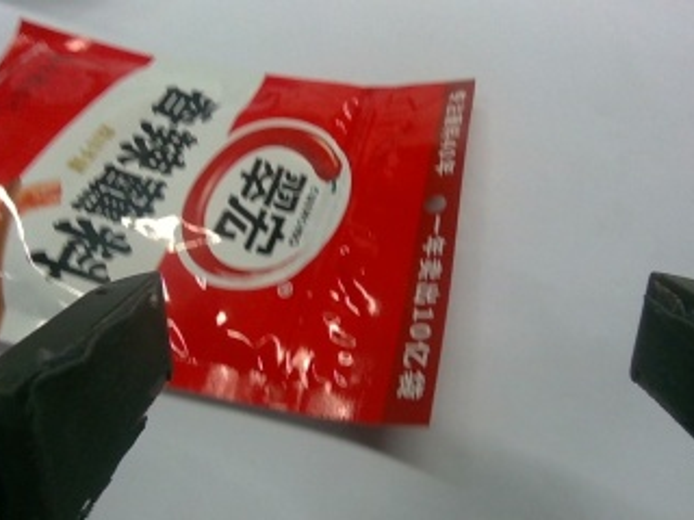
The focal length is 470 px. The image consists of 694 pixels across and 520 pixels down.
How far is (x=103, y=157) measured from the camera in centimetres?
19.3

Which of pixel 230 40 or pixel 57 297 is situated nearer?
pixel 57 297

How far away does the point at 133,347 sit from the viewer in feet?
0.248

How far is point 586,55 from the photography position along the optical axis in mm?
240

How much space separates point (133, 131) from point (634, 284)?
0.685 ft

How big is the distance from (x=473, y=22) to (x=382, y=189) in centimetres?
14.4

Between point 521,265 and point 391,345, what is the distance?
64 millimetres

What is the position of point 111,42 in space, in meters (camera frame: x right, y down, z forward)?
(-0.130, -0.121, 0.262)

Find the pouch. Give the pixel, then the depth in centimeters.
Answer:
(259, 228), 17.9 centimeters

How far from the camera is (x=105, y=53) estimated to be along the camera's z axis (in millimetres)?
239

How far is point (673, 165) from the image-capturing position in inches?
7.74

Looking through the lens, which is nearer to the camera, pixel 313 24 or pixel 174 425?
pixel 174 425

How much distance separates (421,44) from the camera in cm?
25.1

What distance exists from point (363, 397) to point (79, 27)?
0.273m

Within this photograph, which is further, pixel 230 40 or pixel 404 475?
pixel 230 40

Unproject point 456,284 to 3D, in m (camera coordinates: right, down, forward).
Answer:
(0.039, 0.009, 0.168)

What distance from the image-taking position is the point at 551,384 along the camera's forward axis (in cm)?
14.8

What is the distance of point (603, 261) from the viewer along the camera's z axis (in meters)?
0.172
